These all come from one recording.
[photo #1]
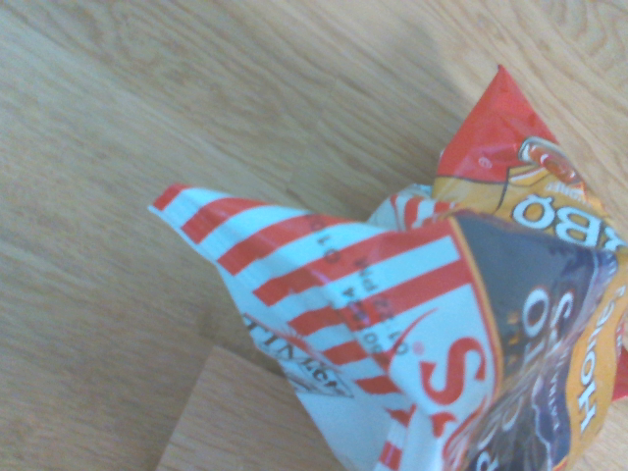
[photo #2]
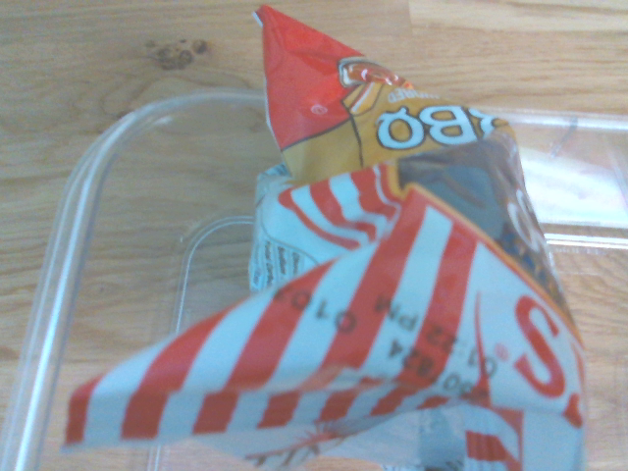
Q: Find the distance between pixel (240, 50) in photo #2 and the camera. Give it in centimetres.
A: 27.1 centimetres.
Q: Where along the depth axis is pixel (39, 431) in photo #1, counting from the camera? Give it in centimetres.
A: That's 13.8 centimetres.
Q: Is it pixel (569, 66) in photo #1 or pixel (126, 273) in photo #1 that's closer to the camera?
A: That would be pixel (126, 273) in photo #1.
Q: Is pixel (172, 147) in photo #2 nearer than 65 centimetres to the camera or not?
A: Yes.
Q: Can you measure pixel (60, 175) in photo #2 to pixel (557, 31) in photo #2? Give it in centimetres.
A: Straight line: 23.5 centimetres.
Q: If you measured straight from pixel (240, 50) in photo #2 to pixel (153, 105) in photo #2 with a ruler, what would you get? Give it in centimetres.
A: I get 4.7 centimetres.
